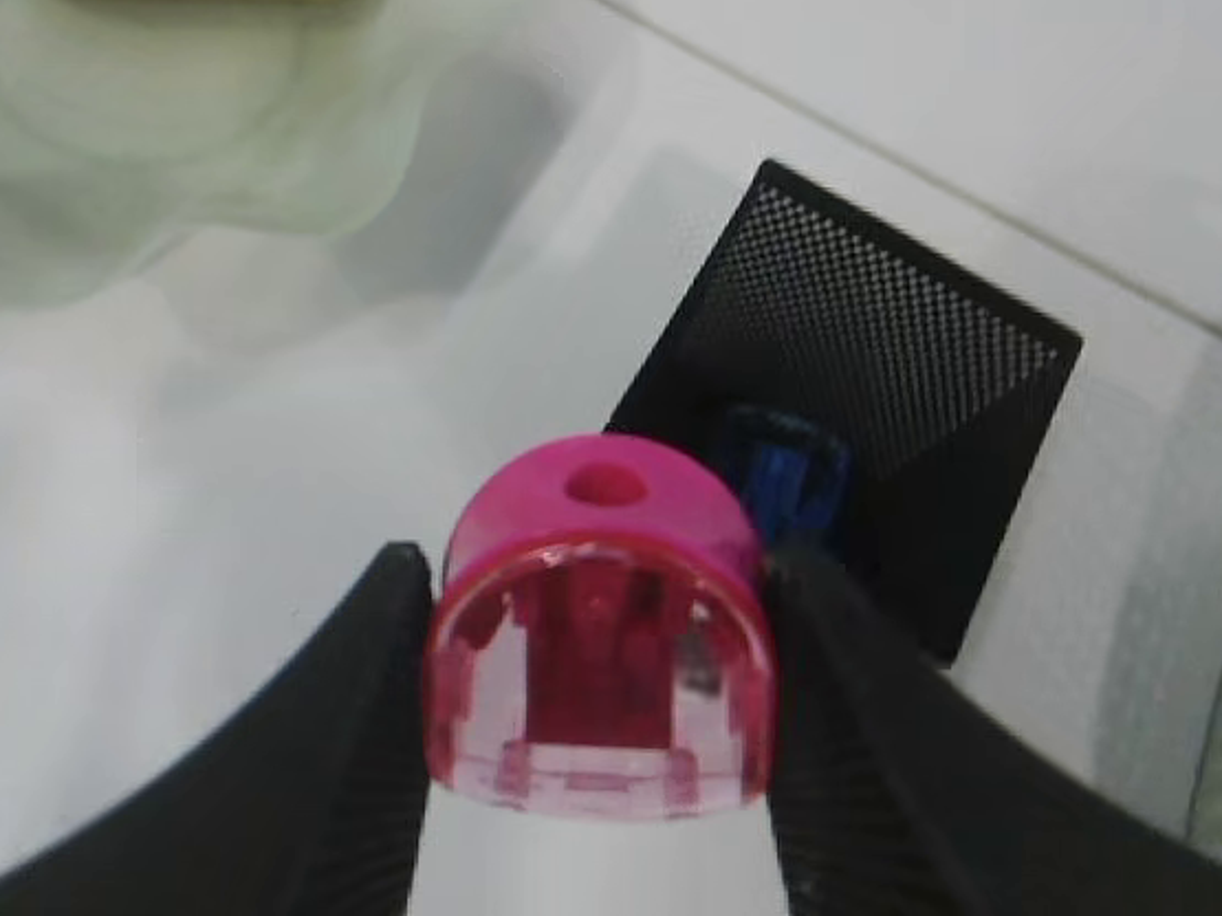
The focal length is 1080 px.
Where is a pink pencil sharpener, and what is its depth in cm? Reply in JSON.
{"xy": [602, 661], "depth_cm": 10.7}
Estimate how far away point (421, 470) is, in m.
0.29
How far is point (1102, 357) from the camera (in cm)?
33.5
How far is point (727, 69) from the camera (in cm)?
35.9
